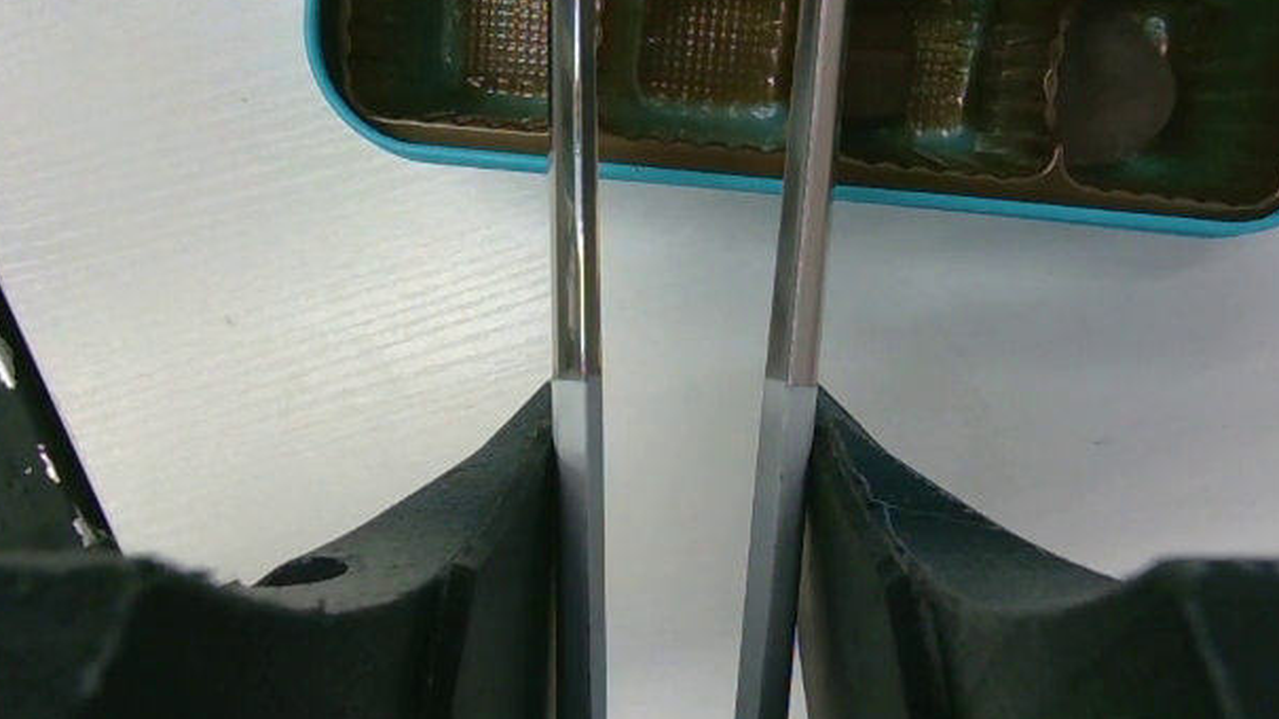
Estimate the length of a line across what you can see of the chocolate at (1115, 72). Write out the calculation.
True size ≈ 3.0 cm
Endpoints: (1115, 9), (1115, 161)
Size in pixels = 161 - 9 = 152 px
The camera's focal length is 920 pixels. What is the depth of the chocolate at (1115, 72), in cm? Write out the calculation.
Distance from the camera = focal length · true size / size in pixels = 920 · 3.0 / 152 = 18.2 cm
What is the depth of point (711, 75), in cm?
20.6
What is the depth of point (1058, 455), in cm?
22.9
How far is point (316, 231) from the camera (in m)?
0.219
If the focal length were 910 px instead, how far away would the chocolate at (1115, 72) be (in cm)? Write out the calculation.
Distance from the camera = focal length · true size / size in pixels = 910 · 3.0 / 152 = 18.0 cm
